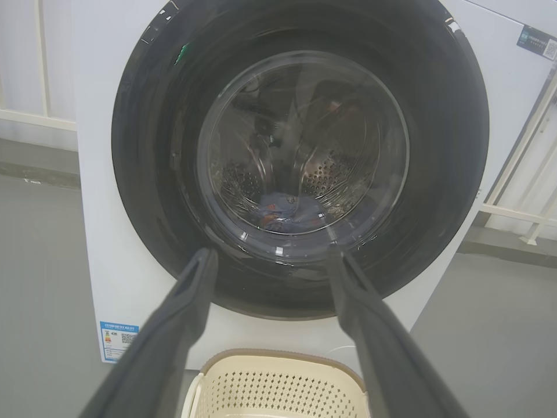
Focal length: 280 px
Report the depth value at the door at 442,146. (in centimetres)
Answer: 37.2 centimeters
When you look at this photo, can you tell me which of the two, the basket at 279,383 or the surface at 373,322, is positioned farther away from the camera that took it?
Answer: the basket at 279,383
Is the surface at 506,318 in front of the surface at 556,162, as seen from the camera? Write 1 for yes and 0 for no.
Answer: 1
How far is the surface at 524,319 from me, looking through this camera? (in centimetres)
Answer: 100.0 centimeters
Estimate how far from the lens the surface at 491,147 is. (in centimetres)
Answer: 40.7 centimeters
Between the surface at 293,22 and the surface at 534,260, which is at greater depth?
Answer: the surface at 534,260
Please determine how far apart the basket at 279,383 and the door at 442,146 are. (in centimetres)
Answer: 48.9 centimeters
